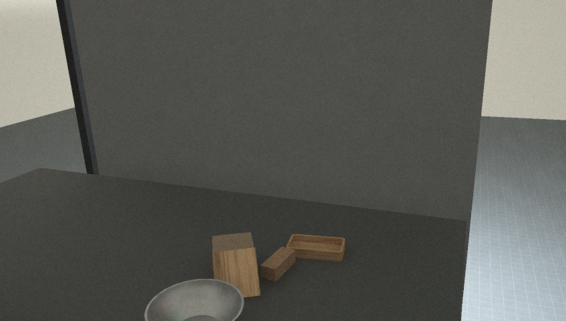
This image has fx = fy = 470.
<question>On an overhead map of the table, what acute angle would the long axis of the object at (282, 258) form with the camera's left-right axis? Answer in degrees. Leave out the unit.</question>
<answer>61</answer>
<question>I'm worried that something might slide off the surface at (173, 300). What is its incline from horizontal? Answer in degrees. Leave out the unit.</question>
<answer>53</answer>
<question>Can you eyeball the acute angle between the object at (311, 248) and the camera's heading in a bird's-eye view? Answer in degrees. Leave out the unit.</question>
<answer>76</answer>
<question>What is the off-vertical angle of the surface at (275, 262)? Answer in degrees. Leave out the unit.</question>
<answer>89</answer>
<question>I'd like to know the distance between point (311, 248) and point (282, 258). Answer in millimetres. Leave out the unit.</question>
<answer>85</answer>
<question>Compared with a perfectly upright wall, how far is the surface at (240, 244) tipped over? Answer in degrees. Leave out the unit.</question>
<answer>90</answer>
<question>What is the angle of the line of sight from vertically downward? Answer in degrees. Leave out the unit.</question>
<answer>72</answer>
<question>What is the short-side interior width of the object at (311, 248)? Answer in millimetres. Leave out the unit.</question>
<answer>46</answer>
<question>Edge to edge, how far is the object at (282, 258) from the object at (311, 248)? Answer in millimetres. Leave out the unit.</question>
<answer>10</answer>
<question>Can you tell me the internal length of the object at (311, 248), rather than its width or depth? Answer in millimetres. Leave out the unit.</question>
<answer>90</answer>
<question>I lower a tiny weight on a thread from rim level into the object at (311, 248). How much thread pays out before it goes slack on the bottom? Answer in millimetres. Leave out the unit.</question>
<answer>13</answer>
